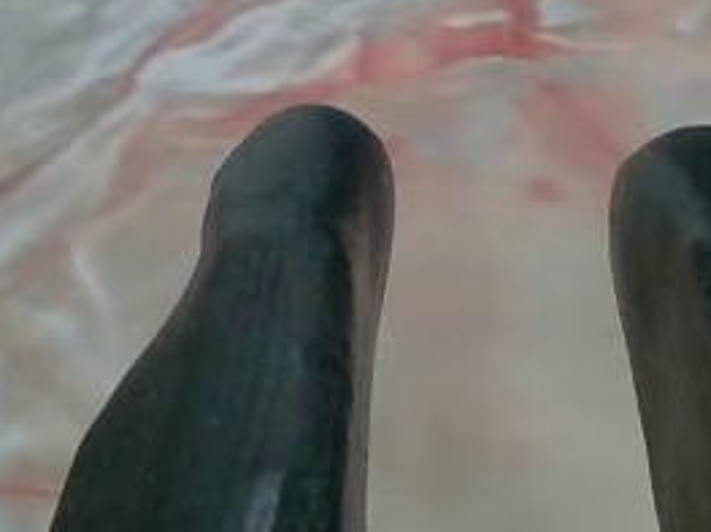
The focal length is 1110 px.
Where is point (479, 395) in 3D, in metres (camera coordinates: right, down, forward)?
(0.029, 0.029, 0.257)

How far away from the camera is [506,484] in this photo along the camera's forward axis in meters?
0.236

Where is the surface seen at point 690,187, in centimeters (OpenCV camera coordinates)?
(2.8, -0.7, 9.0)

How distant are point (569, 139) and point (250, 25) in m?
0.171

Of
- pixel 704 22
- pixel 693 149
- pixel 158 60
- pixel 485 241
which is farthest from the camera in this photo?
pixel 158 60

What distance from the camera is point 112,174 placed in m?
0.376

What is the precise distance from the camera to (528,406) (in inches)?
9.88

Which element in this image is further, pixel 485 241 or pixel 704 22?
pixel 704 22

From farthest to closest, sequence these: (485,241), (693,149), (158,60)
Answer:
(158,60)
(485,241)
(693,149)

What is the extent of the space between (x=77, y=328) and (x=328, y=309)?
0.825ft

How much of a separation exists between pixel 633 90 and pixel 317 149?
0.870 ft

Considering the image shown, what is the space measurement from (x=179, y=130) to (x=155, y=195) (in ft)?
0.129

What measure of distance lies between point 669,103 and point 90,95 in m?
0.226

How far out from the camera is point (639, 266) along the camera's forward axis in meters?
0.098

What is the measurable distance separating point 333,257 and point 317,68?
32.9 cm

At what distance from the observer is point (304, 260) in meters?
0.078

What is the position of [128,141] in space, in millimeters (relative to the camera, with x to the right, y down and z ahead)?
(-81, -45, 392)

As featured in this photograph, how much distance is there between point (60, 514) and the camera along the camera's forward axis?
0.226ft

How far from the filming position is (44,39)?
485 millimetres

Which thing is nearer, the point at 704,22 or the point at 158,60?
the point at 704,22

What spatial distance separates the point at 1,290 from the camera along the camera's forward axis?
336 millimetres

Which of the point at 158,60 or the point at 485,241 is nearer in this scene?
the point at 485,241

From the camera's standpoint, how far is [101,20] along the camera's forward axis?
487 mm
